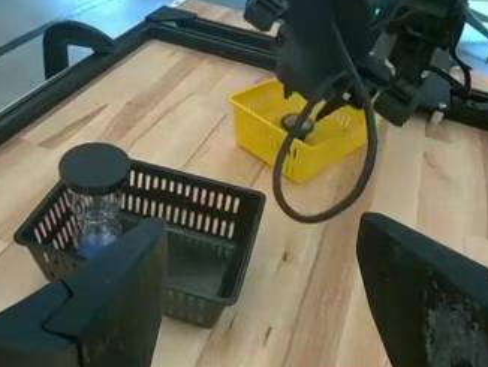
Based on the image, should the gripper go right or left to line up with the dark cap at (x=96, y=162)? left
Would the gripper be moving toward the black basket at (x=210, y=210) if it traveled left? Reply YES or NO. YES
